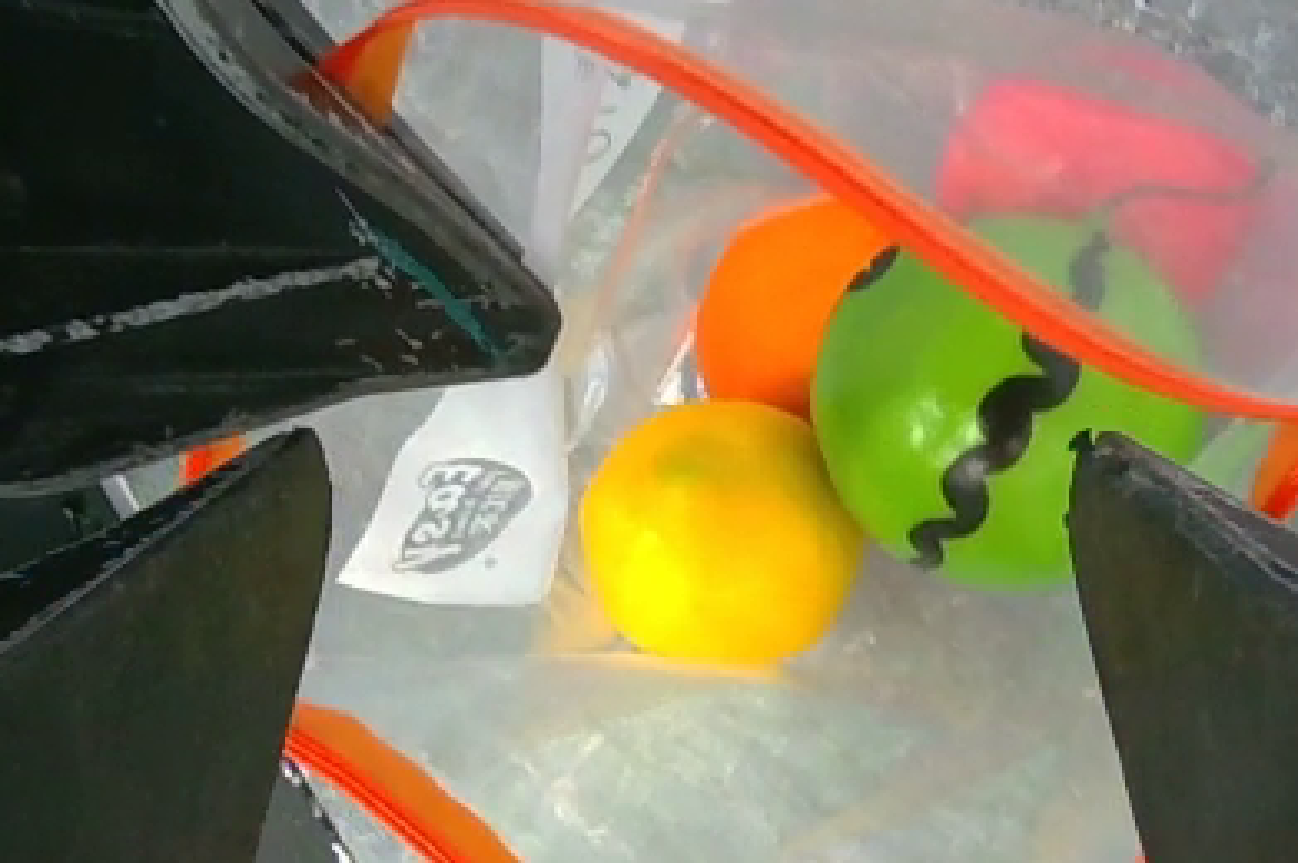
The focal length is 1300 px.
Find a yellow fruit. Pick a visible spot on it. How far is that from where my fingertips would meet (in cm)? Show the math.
Where the fingertips would meet: pixel (694, 449), depth ≈ 14.9 cm
Yellow fruit: pixel (722, 539), depth ≈ 29.9 cm
Forward = object depth − fingertip depth = 29.9 − 14.9 = 15.0 cm
Right of the fingertips ≈ 0.5 cm
Down from the fingertips ≈ 3.8 cm
Straight-line distance = √(forward² + right² + down²) = √(15.0² + 0.5² + 3.8²) = 15.5 cm
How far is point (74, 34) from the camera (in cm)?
12.1
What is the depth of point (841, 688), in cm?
38.2
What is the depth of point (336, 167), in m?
0.146
